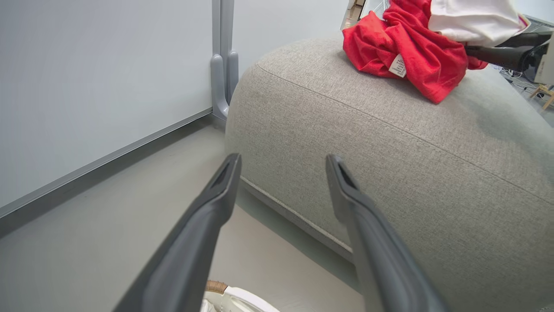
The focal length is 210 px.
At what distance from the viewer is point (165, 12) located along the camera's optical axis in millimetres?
413

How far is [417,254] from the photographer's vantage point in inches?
10.93

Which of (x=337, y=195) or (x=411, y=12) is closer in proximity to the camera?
(x=337, y=195)

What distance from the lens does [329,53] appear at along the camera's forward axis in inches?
13.99

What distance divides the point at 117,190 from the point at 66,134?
16.6 cm

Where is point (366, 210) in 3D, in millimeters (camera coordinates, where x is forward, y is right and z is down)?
(76, 32, 22)

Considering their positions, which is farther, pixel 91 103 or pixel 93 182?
pixel 93 182

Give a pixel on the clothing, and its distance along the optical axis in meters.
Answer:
(411, 41), 0.275 meters

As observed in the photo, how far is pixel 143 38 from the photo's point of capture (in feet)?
1.317

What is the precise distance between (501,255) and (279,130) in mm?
311

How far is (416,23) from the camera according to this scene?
272mm

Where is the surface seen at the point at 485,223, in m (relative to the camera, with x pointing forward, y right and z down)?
(0.231, 0.235, 0.085)

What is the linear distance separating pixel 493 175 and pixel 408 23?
216mm

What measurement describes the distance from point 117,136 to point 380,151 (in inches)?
20.09

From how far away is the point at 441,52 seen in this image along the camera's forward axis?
10.37 inches

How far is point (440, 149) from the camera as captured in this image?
0.808ft

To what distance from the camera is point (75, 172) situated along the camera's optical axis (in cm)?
40.4
